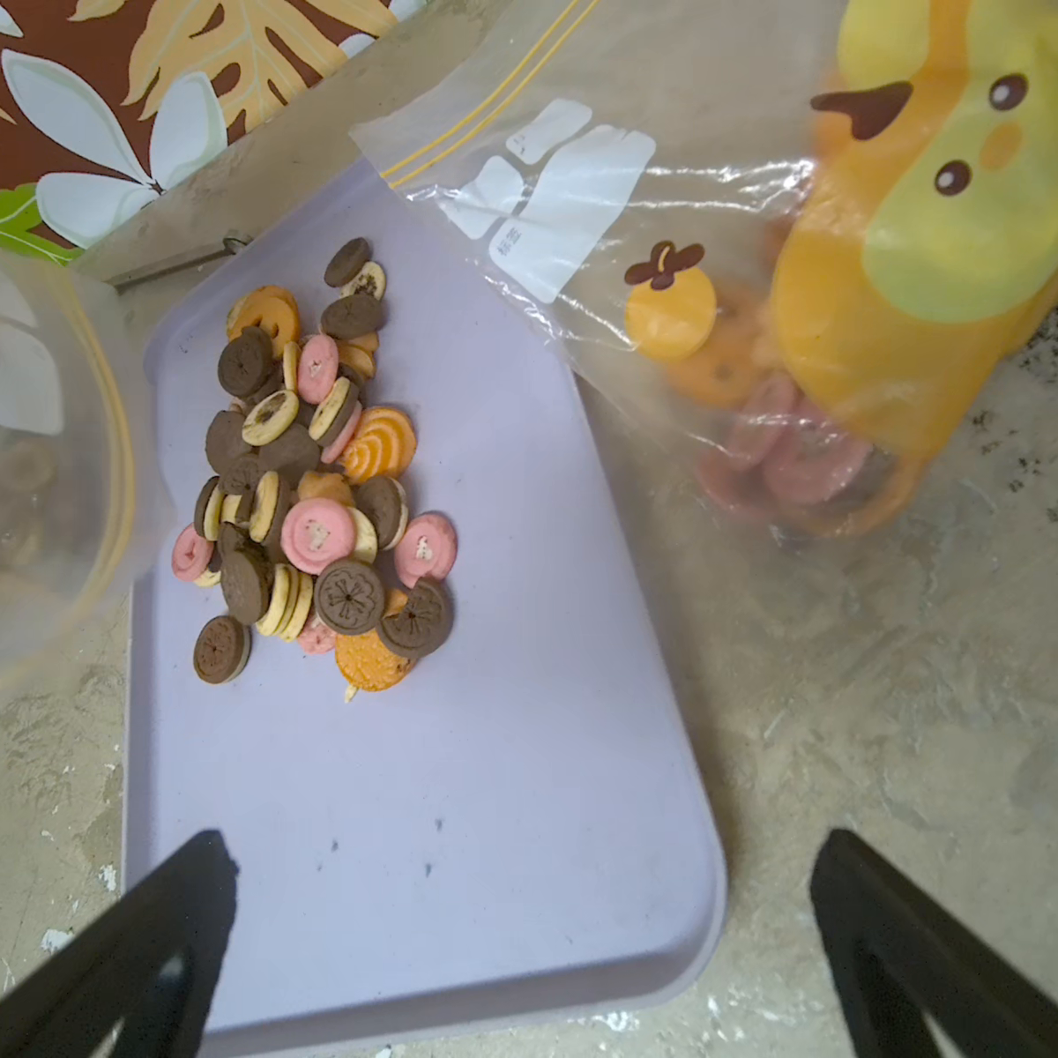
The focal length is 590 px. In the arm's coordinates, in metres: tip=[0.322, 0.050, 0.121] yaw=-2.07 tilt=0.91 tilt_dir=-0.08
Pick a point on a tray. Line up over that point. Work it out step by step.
Tray: at (467, 828)
Where the gripper would land: (680, 815)
Offset right in the picture ≈ -0.077 m
Offset up in the picture ≈ -0.007 m
Picture right, in the arm's axes = (cos(yaw), sin(yaw)) = (cos(-2.07), sin(-2.07)) = (-0.479, -0.878)
Picture up, in the arm's axes = (-sin(yaw), cos(yaw)) = (0.878, -0.479)
Move = offset right × picture right + offset up × picture up = -0.077 × (-0.479, -0.878) + (-0.007) × (0.878, -0.479) = (0.031, 0.071) m
New position = tip + move = (0.322, 0.050) + (0.031, 0.071) = (0.353, 0.121) m
Distance to move = √(0.031² + 0.071²) = 0.077 m
Already lined up (within 0.02 m)? 0.077 ≥ 0.02, so no
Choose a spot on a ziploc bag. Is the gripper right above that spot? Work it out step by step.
Ziploc bag: at (791, 207)
Where the gripper would land: (680, 815)
Offset right in the picture ≈ 0.056 m
Offset up in the picture ≈ 0.149 m
Picture right, in the arm's axes = (cos(yaw), sin(yaw)) = (cos(-2.07), sin(-2.07)) = (-0.479, -0.878)
Picture up, in the arm's axes = (-sin(yaw), cos(yaw)) = (0.878, -0.479)
Move = offset right × picture right + offset up × picture up = 0.056 × (-0.479, -0.878) + 0.149 × (0.878, -0.479) = (0.104, -0.121) m
New position = tip + move = (0.322, 0.050) + (0.104, -0.121) = (0.426, -0.071) m
Distance to move = √(0.104² + (-0.121)²) = 0.160 m
Lined up (within 0.02 m)? 0.160 ≥ 0.02, so no
